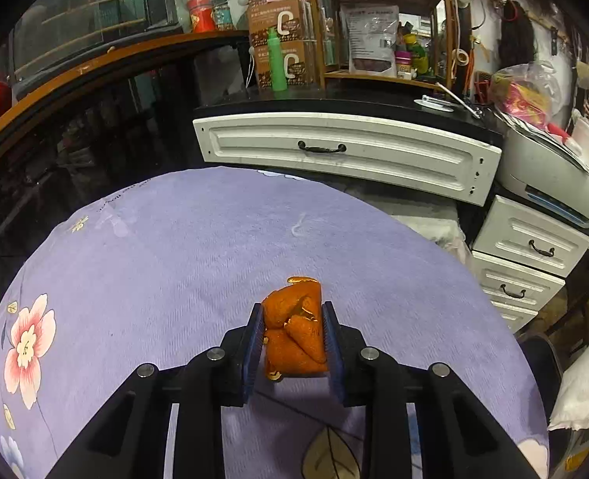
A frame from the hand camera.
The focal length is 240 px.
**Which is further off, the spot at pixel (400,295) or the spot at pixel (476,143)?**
The spot at pixel (476,143) is farther.

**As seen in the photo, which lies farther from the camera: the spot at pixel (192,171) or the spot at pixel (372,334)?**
The spot at pixel (192,171) is farther.

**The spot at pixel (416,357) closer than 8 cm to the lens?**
no

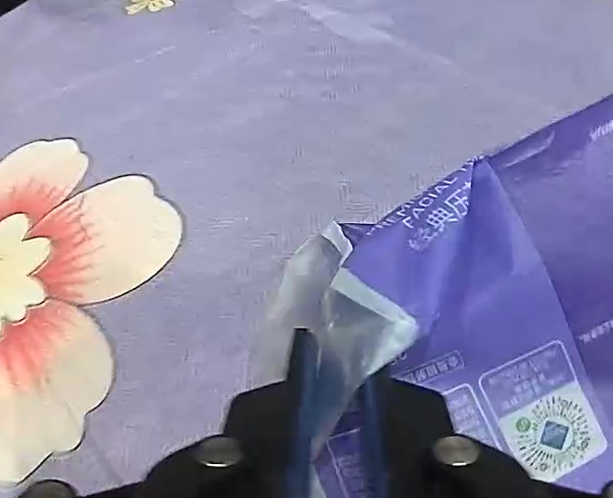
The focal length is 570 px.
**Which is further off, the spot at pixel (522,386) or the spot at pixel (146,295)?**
The spot at pixel (146,295) is farther.

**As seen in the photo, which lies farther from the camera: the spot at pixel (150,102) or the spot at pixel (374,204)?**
The spot at pixel (150,102) is farther.

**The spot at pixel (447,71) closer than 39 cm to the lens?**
yes

